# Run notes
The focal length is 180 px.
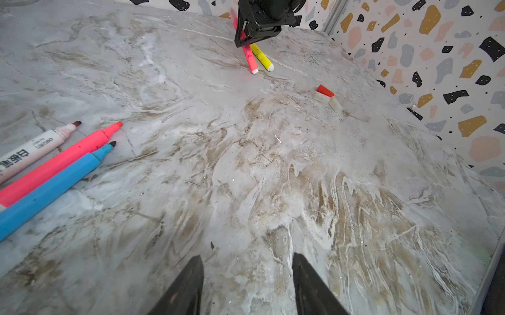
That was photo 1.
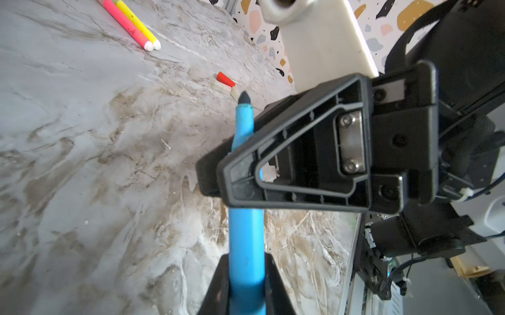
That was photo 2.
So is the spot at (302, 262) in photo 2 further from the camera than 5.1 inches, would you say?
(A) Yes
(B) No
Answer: A
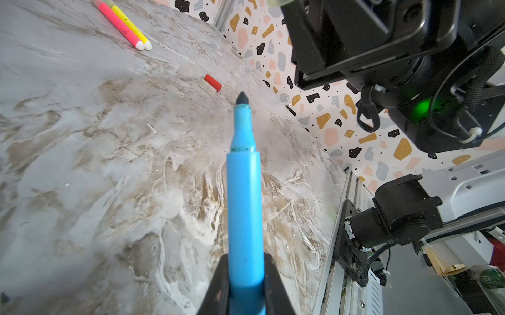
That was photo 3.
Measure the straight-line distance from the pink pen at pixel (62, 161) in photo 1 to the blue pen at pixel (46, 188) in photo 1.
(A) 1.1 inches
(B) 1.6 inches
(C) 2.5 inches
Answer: A
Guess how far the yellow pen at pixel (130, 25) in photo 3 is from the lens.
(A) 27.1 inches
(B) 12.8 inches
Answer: B
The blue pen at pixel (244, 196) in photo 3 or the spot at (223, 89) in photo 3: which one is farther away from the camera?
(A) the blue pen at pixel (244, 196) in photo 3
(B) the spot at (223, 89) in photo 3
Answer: B
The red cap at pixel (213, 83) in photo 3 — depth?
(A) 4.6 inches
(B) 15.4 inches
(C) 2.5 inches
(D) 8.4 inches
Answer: B
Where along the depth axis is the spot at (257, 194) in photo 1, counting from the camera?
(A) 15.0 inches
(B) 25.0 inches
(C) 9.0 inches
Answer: C
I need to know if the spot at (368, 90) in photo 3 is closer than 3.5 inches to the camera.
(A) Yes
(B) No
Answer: B
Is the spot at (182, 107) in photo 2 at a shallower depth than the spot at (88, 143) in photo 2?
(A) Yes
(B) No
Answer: B
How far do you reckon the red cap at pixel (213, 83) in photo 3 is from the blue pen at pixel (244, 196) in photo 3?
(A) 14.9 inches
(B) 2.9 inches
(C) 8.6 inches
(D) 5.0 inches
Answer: A
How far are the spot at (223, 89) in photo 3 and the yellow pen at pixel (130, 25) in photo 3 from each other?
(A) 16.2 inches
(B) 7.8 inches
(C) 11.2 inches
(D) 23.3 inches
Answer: B
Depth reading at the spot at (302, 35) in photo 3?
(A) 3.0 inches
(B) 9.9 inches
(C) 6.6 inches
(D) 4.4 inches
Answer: D
